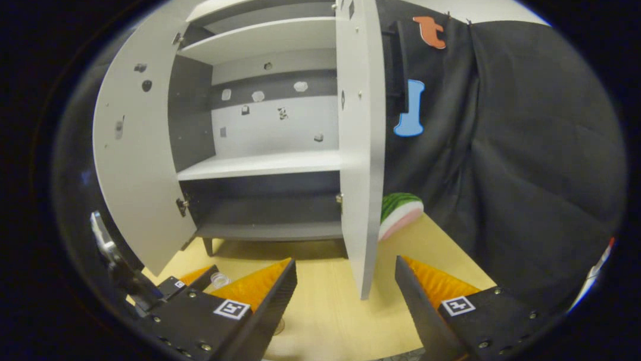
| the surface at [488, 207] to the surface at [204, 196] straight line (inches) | 49.0 |
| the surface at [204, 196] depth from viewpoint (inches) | 23.6 |
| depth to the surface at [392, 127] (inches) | 27.7 |
